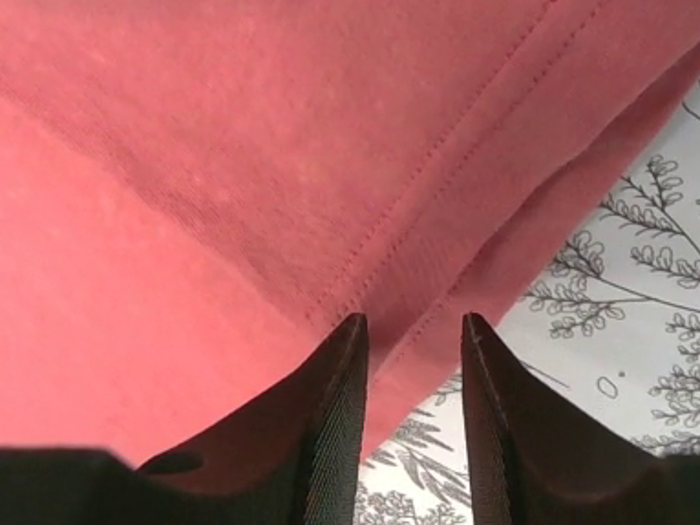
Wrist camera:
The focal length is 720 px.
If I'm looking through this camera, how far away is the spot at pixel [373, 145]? 14.4 cm
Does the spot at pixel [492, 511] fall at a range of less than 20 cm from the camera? Yes
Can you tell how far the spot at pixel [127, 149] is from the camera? 16.7 cm
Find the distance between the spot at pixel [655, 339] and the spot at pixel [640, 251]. 2.4 cm
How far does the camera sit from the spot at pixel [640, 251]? 14.2 cm
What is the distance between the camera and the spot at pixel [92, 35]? 15.1 cm
